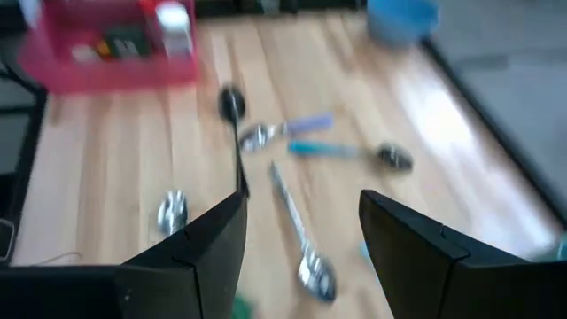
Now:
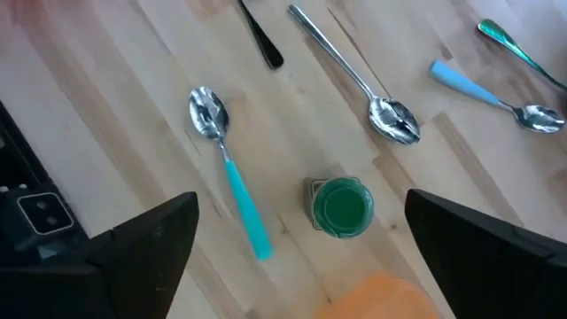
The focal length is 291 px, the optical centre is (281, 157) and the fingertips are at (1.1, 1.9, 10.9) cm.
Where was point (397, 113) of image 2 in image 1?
[320, 266]
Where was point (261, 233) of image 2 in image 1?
out of view
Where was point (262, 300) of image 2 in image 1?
out of view
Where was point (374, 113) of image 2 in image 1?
[303, 265]
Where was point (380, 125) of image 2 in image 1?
[304, 275]
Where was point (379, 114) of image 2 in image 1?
[307, 265]
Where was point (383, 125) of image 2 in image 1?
[306, 276]
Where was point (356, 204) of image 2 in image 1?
out of view
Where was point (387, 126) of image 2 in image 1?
[309, 278]
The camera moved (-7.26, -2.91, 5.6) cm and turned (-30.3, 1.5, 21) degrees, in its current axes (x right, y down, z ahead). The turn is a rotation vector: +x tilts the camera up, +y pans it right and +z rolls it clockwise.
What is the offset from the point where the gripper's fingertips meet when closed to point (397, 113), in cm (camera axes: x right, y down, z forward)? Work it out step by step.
Match in image 1: (320, 266)
Lens distortion: small
With the camera's turn undone = (320, 266) rotated by (30.3, -1.5, -21) degrees = (318, 91)
Disparity in x = 318 − 397 = -79 px
Pixels from centre = 318 − 281 = 37 px
Depth = (focal length × move right − pixels from centre × move ahead) ÷ disparity = (291 × (-7.26) − 37 × 5.6) ÷ (-79) = (-2112.66 − 207.2) ÷ (-79) = -2319.86 ÷ (-79) = 29.4 cm
Right of the camera = (x − centre x) × depth ÷ focal length = (397 − 281) × 29.4 ÷ 291 = 11.7 cm
Down from the camera = (y − centre y) × depth ÷ focal length = (113 − 157) × 29.4 ÷ 291 = -4.4 cm
From the fingertips = (right, down, depth) − fingertips = (11.7, -4.4, 29.4) − (1.1, 1.9, 10.9) = (10.6, -6.3, 18.5) cm
Between the fingers? no
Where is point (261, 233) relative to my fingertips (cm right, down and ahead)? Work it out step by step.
Match in image 1: out of view, so can't triangulate
Depth ≈ 30.3 cm
Right of the camera = (x − centre x) × depth ÷ focal length = (261 − 281) × 30.3 ÷ 291 = -2.1 cm
Down from the camera = (y − centre y) × depth ÷ focal length = (233 − 157) × 30.3 ÷ 291 = 7.9 cm
From the fingertips = (right, down, depth) − fingertips = (-2.1, 7.9, 30.3) − (1.1, 1.9, 10.9) = (-3.2, 6.0, 19.4) cm
Between the fingers? no
